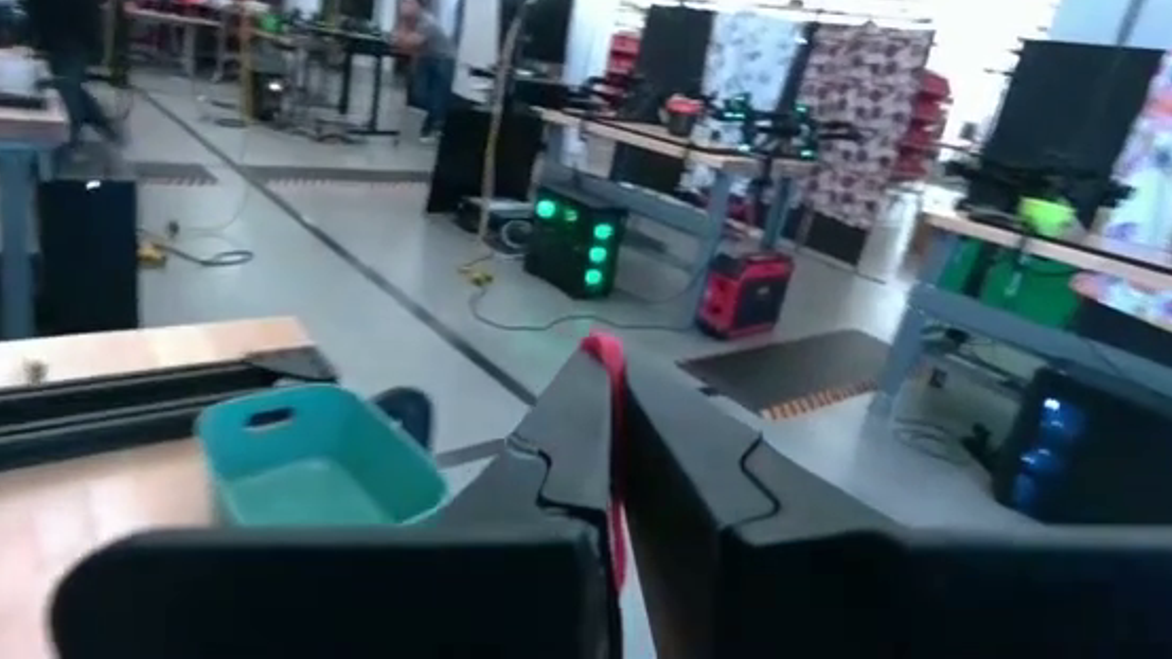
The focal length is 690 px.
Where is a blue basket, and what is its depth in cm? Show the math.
Location: (314, 465)
Edge pixels: (206, 455), (429, 455)
Size in the image = 429 - 206 = 223 px
Physical size ≈ 14.0 cm
Distance = focal length × physical size / size in the image = 690 × 14.0 / 223 = 43.3 cm
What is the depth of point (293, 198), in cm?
419.7
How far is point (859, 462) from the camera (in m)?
2.355
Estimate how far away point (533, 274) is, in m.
3.674
